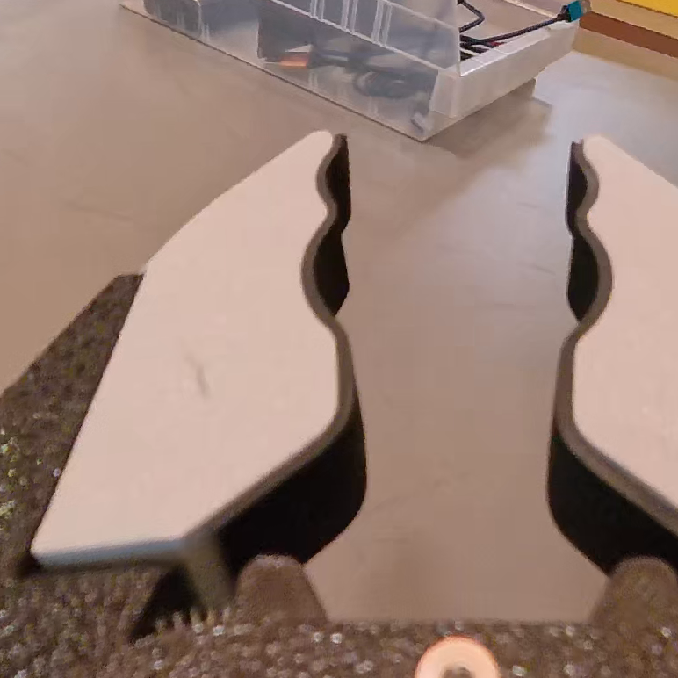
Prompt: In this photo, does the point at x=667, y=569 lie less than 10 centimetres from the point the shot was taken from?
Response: Yes.

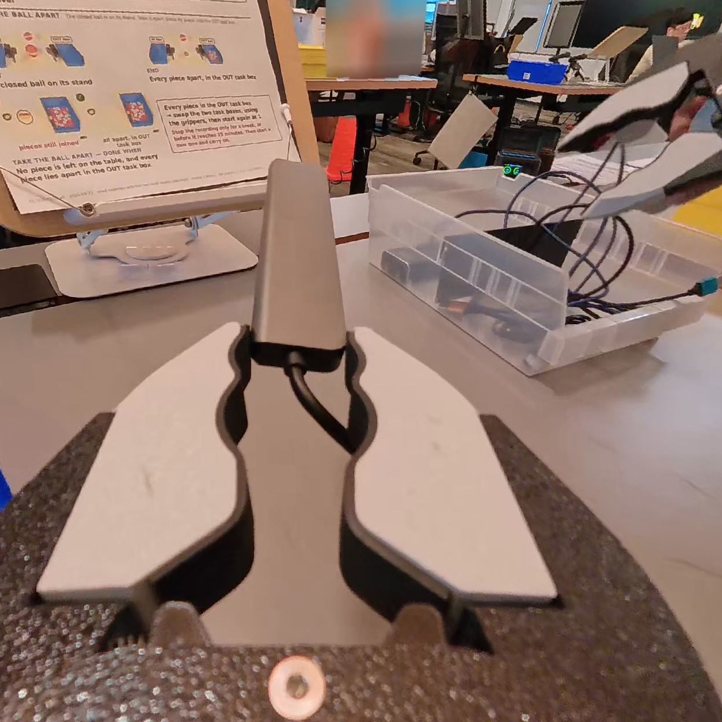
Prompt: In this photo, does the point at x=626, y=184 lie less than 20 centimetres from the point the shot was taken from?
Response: No.

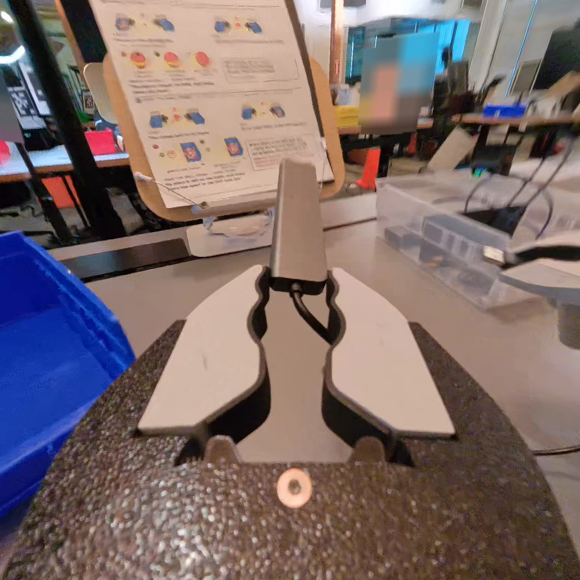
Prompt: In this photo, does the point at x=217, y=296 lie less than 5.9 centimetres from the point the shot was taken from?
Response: No.

